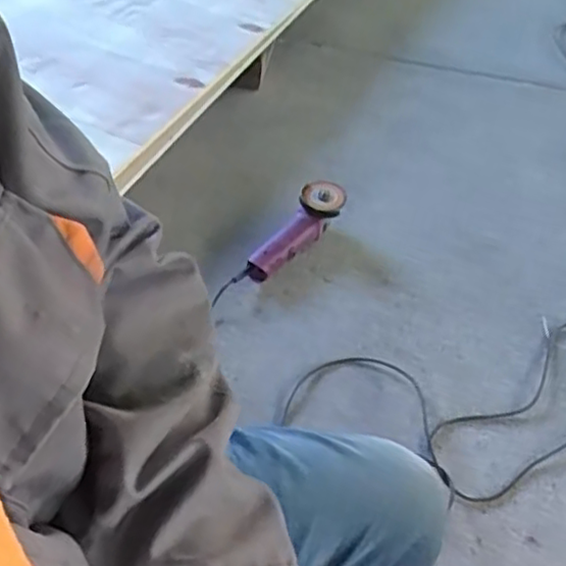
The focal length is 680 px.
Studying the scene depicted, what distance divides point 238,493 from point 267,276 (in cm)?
102.6

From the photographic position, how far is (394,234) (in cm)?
150.7

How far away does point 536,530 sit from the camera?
1.080 meters

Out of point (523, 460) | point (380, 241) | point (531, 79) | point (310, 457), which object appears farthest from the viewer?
point (531, 79)

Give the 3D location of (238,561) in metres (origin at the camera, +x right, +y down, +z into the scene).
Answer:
(-0.020, 0.126, 0.309)

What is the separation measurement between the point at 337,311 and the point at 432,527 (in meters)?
0.747

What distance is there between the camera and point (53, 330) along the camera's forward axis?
0.252 metres

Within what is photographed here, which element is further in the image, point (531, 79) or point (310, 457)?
point (531, 79)

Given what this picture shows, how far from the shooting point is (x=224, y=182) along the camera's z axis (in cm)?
176.8

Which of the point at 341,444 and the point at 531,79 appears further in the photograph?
the point at 531,79

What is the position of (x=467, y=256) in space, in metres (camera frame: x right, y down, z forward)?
(0.404, -0.058, 1.478)

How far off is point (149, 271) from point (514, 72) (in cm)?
192.3

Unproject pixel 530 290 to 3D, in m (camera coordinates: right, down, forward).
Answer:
(0.519, 0.015, 1.412)

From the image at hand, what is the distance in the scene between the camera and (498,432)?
1187 mm

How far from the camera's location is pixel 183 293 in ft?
1.313

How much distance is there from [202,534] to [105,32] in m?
1.587

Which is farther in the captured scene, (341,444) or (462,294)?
(462,294)

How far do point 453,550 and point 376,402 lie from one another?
26.8 cm

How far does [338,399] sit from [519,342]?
1.253 ft

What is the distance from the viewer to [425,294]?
1.370 m

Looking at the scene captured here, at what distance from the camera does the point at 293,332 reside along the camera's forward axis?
132.5 cm

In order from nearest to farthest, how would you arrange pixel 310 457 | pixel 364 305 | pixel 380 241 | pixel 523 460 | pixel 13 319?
pixel 13 319, pixel 310 457, pixel 523 460, pixel 364 305, pixel 380 241

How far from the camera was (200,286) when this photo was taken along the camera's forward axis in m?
0.410
